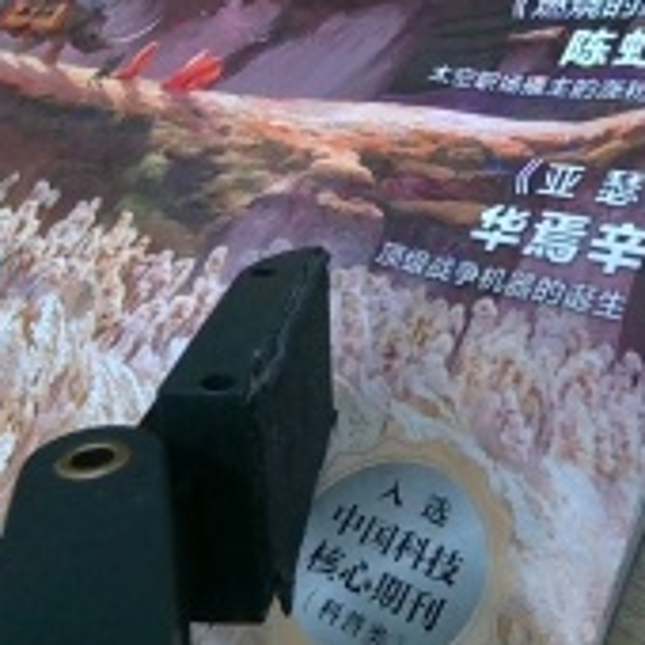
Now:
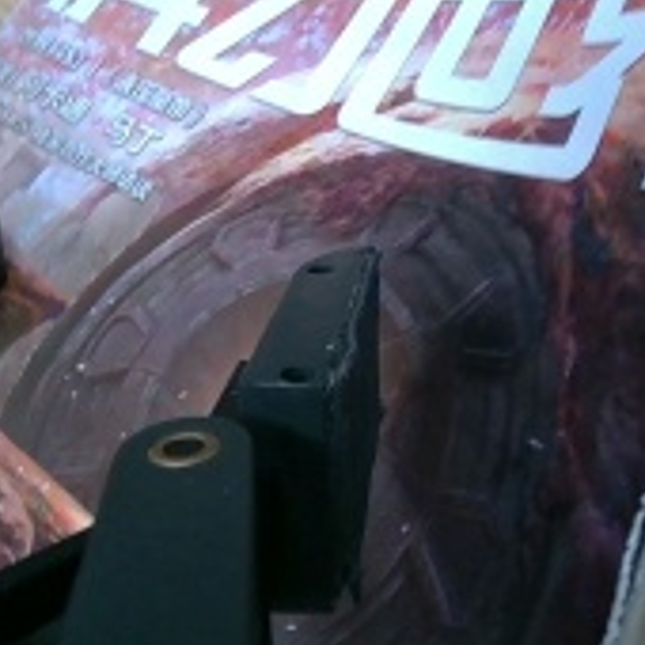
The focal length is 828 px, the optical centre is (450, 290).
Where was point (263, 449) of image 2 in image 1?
on the gripper
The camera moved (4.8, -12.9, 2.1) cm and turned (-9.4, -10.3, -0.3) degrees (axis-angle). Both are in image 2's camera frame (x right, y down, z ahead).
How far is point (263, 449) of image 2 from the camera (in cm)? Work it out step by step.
In image 1: it moves with the camera, so can't triangulate
Depth by eye ≈ 7.4 cm
